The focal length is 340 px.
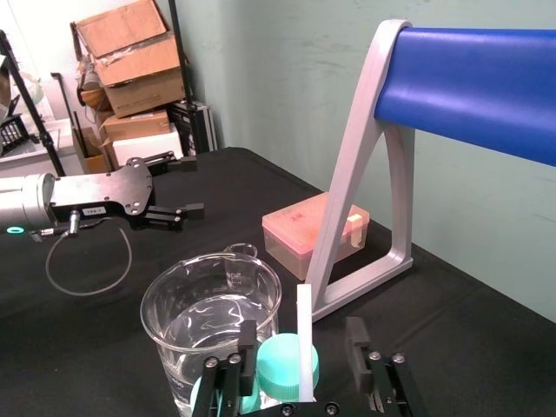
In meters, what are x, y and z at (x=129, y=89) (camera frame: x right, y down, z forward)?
(-0.726, -0.591, 1.616)

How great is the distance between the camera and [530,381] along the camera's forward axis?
0.961 feet

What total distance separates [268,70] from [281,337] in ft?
3.598

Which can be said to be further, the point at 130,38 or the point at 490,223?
the point at 130,38

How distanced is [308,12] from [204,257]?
842 mm

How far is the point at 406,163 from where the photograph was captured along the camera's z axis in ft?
1.093

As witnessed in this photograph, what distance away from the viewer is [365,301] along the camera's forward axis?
379mm

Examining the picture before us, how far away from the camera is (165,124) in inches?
65.85

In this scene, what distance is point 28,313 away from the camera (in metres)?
0.386

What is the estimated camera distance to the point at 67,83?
2230mm

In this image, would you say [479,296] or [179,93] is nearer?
[479,296]

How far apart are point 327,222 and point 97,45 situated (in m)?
1.650

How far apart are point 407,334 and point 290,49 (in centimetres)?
90.7

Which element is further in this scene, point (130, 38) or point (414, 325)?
point (130, 38)

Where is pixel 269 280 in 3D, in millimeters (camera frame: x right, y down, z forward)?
(-9, 50, 259)

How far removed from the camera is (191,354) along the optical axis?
0.650ft

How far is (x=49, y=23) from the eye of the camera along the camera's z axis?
81.04 inches
